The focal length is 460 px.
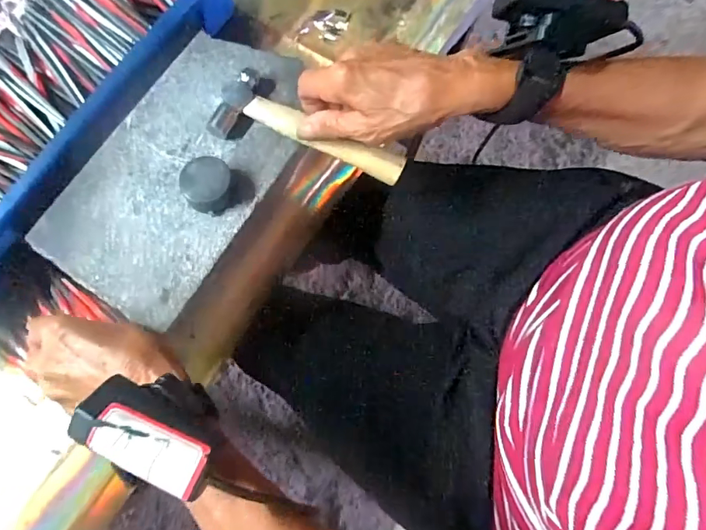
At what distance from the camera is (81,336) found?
26.3 cm

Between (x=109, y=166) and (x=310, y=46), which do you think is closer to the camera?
(x=109, y=166)

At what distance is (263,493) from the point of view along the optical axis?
22.7 centimetres

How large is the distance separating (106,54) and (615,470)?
1.495 ft

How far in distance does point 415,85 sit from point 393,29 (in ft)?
0.733

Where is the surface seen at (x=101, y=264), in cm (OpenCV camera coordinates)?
(-18.4, -0.1, 31.8)

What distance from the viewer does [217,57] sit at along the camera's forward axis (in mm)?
380

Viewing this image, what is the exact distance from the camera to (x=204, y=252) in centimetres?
32.7

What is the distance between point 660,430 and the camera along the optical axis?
0.713 ft

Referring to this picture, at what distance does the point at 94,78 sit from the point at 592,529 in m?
0.457

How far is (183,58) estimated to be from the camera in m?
0.376

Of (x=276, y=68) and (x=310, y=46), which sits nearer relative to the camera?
(x=276, y=68)

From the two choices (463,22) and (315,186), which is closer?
(315,186)

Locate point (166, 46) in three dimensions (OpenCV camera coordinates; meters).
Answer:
(-0.160, -0.186, 0.377)

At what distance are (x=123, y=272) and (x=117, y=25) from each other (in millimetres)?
228

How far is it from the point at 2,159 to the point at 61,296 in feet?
0.389

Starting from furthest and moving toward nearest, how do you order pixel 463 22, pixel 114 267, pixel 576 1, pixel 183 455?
pixel 463 22, pixel 114 267, pixel 576 1, pixel 183 455

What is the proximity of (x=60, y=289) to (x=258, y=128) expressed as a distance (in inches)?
7.89

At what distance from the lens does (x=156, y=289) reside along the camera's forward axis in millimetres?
315

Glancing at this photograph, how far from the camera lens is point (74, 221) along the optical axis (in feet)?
1.074

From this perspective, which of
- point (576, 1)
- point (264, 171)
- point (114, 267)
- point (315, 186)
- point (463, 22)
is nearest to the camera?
point (576, 1)

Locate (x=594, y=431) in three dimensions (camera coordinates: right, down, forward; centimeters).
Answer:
(12.2, 8.5, 25.2)

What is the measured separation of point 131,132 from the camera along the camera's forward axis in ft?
1.142
